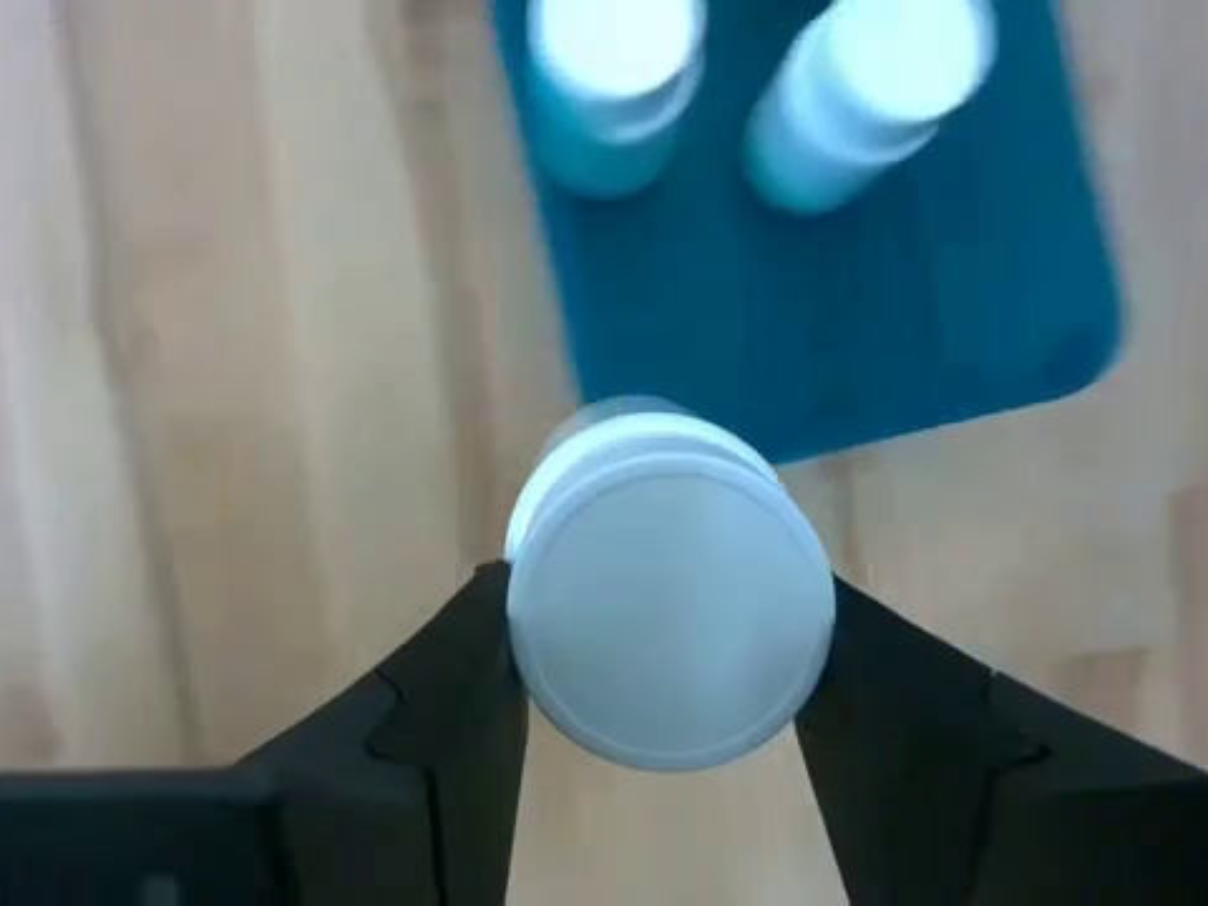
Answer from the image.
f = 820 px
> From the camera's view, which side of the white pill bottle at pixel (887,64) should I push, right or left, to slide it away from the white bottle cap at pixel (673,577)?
left
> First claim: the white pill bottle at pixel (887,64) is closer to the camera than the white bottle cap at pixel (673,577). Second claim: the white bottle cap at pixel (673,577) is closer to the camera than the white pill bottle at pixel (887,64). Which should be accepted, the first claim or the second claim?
the second claim
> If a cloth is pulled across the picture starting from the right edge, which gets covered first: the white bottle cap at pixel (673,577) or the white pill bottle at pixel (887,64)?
the white pill bottle
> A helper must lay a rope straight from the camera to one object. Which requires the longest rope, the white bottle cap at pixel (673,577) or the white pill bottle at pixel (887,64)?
the white pill bottle
